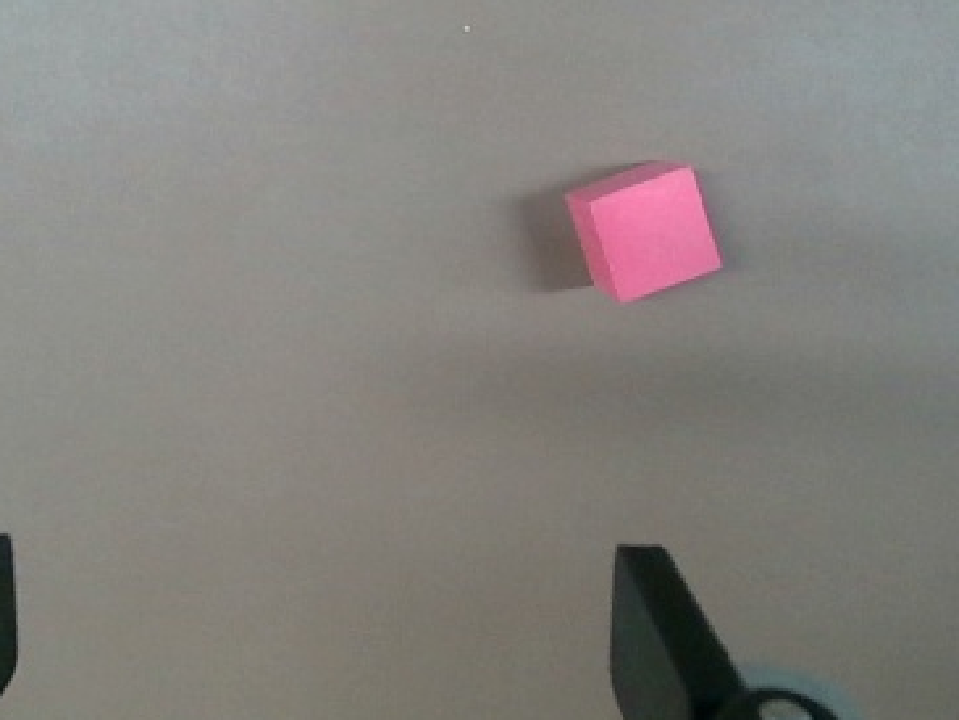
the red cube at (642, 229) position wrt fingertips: right by 15.2 centimetres, up by 2.1 centimetres and forward by 38.8 centimetres
